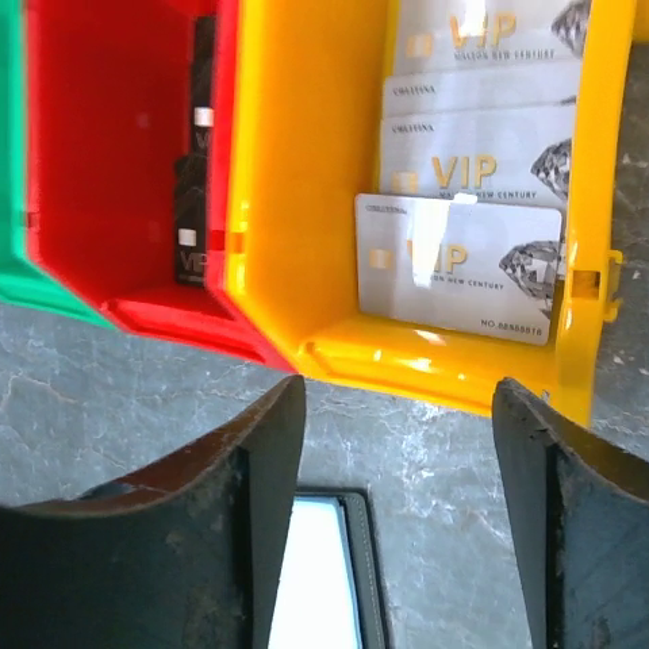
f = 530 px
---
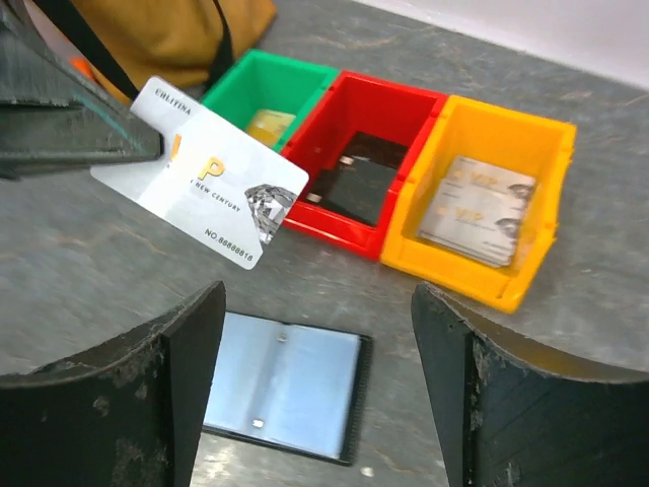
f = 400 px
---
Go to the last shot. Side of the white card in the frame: left.
